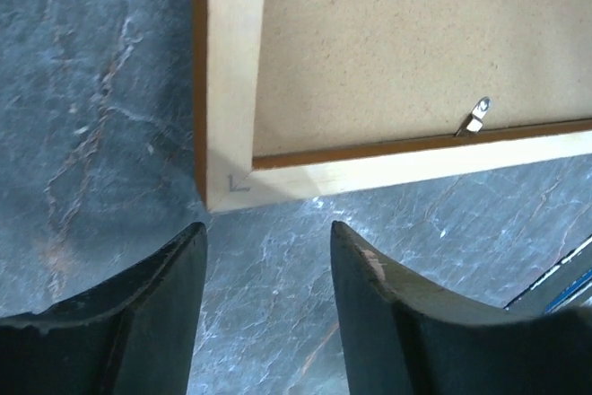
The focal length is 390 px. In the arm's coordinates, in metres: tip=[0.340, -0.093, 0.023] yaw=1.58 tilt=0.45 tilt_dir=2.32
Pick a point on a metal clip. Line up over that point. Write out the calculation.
Metal clip: pixel (473, 125)
Where the gripper would land: (253, 205)
Offset right in the picture ≈ 0.097 m
Offset up in the picture ≈ 0.025 m
Picture right, in the arm's axes = (cos(yaw), sin(yaw)) = (cos(1.58), sin(1.58)) = (-0.009, 1.000)
Picture up, in the arm's axes = (-sin(yaw), cos(yaw)) = (-1.000, -0.009)
Move = offset right × picture right + offset up × picture up = 0.097 × (-0.009, 1.000) + 0.025 × (-1.000, -0.009) = (-0.026, 0.097) m
New position = tip + move = (0.340, -0.093) + (-0.026, 0.097) = (0.314, 0.004) m
Length of the move = √((-0.026)² + 0.097²) = 0.100 m
Lined up already (within 0.02 m)? 0.100 ≥ 0.02, so no
